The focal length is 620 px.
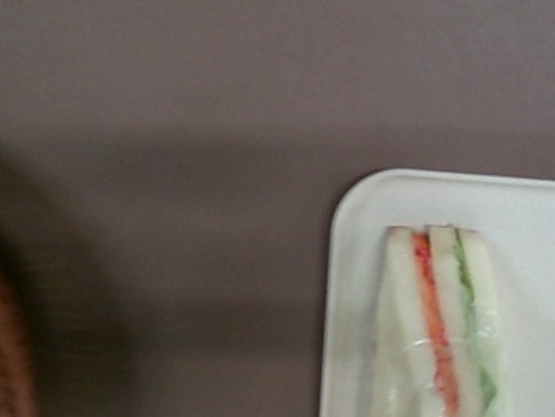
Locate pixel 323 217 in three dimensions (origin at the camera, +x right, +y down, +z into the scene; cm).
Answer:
(2.5, 0.5, 32.5)

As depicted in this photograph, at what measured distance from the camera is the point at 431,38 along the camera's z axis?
29.7 cm

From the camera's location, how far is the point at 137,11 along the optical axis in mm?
317

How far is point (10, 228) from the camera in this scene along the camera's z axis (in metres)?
0.35

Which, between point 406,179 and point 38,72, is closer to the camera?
point 406,179

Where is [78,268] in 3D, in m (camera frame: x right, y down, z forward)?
(-0.111, 0.034, 0.352)

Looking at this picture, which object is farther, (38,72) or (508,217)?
(38,72)

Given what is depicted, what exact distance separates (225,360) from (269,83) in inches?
6.13

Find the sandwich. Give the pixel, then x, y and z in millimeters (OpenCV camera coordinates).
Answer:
(441, 376), at (77, 78, 278)

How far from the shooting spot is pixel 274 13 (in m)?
0.31

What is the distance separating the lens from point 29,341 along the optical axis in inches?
14.48

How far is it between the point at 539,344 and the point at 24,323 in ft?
0.96

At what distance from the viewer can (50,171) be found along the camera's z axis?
0.34 metres

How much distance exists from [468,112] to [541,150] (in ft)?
0.14

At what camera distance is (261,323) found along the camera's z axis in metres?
0.34

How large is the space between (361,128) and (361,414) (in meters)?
0.16

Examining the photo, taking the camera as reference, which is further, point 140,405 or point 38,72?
point 140,405

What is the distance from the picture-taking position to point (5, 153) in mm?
344
